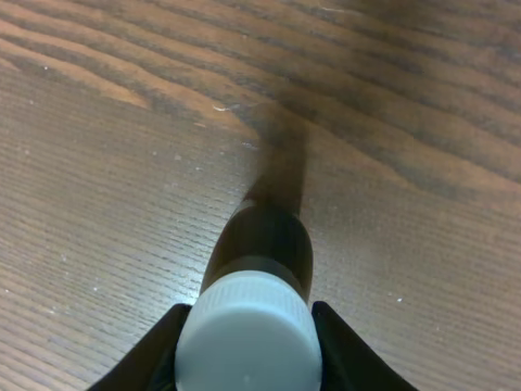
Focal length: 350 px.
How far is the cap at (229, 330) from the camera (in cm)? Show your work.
Real size ≈ 2.9 cm
Opposite edges: (182, 330), (315, 330)
Size in the image = 315 - 182 = 133 px
Depth = focal length × real size / size in the image = 350 × 2.9 / 133 = 7.6 cm
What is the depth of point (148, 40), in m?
0.179
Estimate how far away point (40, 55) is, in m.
0.187
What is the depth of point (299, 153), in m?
0.175
